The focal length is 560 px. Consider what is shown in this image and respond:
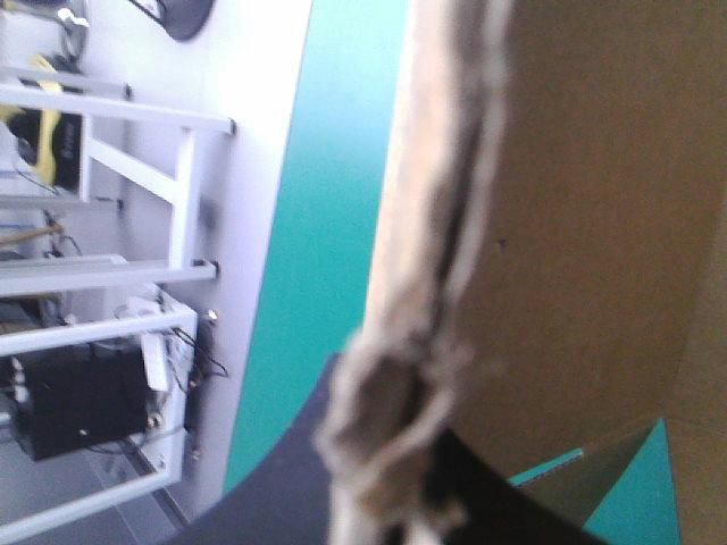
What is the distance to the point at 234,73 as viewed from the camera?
189.9 centimetres

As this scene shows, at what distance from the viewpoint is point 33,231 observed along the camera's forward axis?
3.442 meters

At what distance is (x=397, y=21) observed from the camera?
465 mm

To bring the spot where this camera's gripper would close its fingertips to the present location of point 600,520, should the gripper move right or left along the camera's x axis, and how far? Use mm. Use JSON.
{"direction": "right", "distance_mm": 155}

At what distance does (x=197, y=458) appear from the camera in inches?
90.75

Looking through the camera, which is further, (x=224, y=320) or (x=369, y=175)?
(x=224, y=320)

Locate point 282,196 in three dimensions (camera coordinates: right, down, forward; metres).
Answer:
(-0.080, -0.050, 0.588)

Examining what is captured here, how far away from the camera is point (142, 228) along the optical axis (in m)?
2.475

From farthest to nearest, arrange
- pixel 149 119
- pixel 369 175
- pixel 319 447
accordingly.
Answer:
pixel 149 119 → pixel 369 175 → pixel 319 447

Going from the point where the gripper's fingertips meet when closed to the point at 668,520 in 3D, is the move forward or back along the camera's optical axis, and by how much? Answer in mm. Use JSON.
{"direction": "forward", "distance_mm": 221}

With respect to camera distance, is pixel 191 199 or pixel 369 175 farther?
pixel 191 199

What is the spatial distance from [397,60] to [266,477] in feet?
1.435

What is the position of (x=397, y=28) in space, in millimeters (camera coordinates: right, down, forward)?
(31, -178, 465)

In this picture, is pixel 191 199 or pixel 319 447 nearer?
pixel 319 447

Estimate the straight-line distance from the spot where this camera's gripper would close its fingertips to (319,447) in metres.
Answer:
0.040

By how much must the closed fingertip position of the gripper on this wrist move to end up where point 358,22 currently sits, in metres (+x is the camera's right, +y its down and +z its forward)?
(-0.002, -0.227, 0.374)

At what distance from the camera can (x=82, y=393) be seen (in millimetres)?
1959

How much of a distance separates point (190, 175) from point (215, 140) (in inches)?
6.93

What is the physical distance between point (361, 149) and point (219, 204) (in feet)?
5.324

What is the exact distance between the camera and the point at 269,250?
608 millimetres

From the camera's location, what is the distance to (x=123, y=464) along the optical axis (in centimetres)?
236.5

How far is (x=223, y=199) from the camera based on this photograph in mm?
2022

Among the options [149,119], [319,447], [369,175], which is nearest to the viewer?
[319,447]

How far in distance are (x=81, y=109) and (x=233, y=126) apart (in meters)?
0.492

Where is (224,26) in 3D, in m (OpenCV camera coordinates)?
(-0.454, -0.738, 1.911)

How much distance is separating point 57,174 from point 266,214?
1734 millimetres

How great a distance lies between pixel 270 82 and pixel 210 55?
36.5cm
